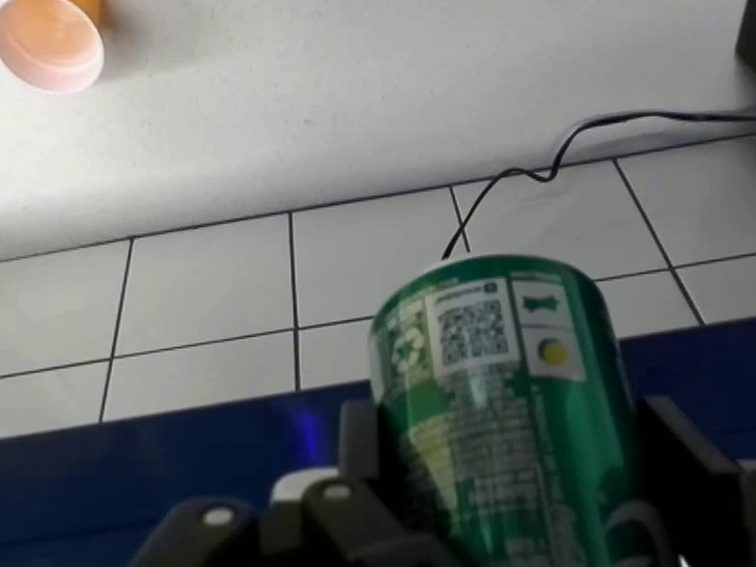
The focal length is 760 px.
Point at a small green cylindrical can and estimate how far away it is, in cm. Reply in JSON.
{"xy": [500, 381], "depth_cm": 14.4}
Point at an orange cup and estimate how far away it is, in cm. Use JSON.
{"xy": [34, 27], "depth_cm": 67.5}
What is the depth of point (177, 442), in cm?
29.5
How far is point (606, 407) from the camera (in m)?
0.15
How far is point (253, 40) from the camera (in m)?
0.78
